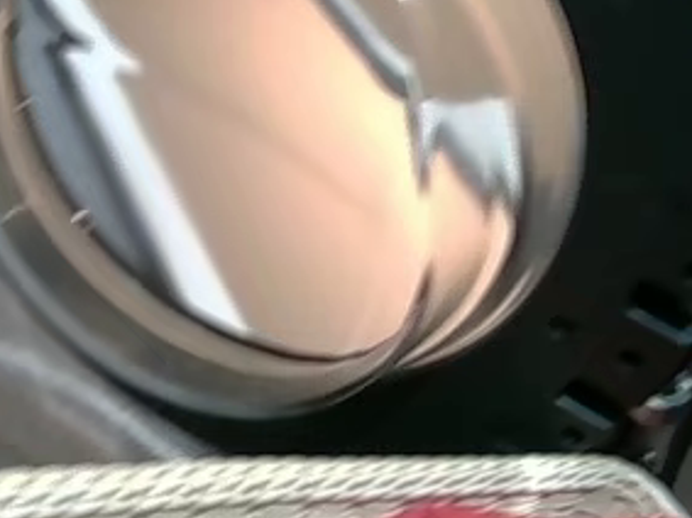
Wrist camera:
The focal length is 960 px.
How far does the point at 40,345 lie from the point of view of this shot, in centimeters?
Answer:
It's 81.0 cm away.
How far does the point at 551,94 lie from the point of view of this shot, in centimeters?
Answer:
It's 37.2 cm away.
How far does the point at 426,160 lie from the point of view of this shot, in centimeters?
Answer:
It's 38.8 cm away.
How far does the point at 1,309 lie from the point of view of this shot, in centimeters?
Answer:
It's 81.9 cm away.
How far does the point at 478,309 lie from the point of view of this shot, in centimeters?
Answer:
It's 42.1 cm away.
